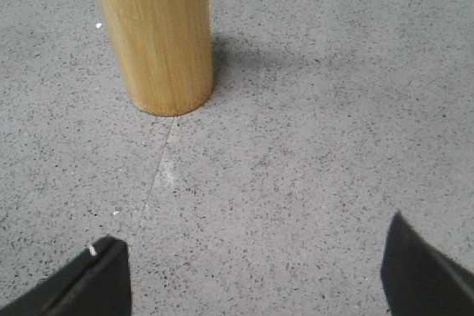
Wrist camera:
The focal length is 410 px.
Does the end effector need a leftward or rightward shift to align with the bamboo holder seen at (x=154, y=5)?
left

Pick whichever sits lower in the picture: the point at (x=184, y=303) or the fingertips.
the point at (x=184, y=303)

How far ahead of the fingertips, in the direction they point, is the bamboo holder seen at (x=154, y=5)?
0.191 m

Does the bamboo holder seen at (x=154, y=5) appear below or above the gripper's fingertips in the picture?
above

